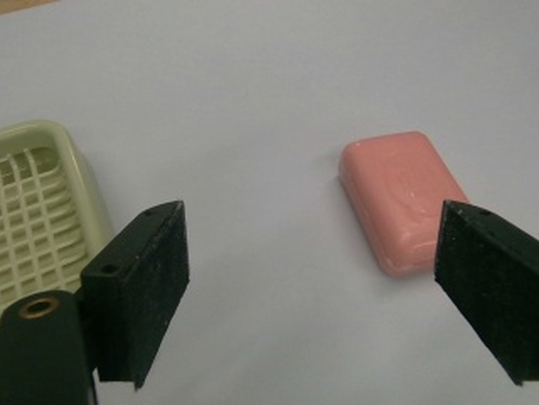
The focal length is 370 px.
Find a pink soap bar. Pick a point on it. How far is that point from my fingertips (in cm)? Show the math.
Where the fingertips would meet: pixel (305, 227), depth ≈ 11.4 cm
Pink soap bar: pixel (400, 183), depth ≈ 19.1 cm
Ahead = object depth − fingertip depth = 19.1 − 11.4 = 7.7 cm
Right of the fingertips ≈ 5.6 cm
Down from the fingertips ≈ -1.8 cm
Distance = √(ahead² + right² + down²) = √(7.7² + 5.6² + (-1.8)²) = 9.7 cm
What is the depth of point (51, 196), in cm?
19.7
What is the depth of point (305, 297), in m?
0.184
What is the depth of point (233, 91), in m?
0.267
